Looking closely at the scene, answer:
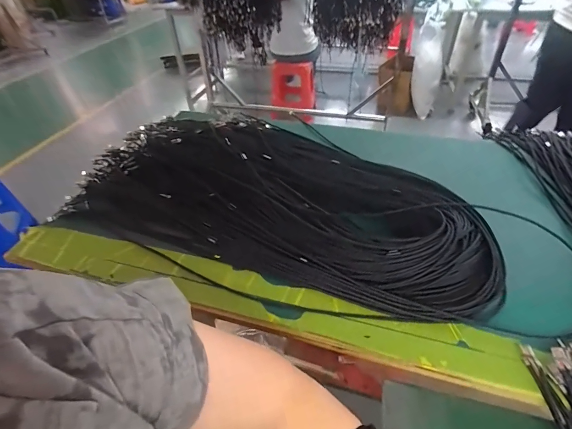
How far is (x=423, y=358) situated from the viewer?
0.405 meters

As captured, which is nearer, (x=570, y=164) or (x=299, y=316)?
(x=299, y=316)

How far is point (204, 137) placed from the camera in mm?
738

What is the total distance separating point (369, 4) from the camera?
5.075 feet

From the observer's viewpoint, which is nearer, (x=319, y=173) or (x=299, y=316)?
(x=299, y=316)

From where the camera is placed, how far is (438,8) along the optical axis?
2.188m

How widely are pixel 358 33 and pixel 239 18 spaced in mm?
718

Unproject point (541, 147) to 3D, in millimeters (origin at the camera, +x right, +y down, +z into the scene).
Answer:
(553, -145, 720)

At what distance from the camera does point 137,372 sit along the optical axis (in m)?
0.207

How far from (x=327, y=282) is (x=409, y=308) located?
11.5 centimetres

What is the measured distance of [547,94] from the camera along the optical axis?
5.518 ft

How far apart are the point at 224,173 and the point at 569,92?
74.41 inches

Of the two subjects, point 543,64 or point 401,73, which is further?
point 401,73

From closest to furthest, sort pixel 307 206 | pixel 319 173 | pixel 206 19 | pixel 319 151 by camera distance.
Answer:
pixel 307 206
pixel 319 173
pixel 319 151
pixel 206 19

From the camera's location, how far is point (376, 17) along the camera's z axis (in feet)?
5.297

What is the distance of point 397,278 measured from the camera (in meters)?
0.451

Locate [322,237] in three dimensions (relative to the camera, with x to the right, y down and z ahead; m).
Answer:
(0.055, 0.034, 0.500)

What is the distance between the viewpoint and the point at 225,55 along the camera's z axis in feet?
7.586

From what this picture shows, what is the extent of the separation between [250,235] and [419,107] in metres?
2.356

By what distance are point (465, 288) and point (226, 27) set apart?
2.012 m

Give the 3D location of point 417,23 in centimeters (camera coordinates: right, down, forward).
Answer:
(86.6, -126.1, 218.8)

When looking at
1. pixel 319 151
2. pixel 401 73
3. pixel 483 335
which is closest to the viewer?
pixel 483 335

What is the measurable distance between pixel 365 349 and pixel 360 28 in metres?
1.664
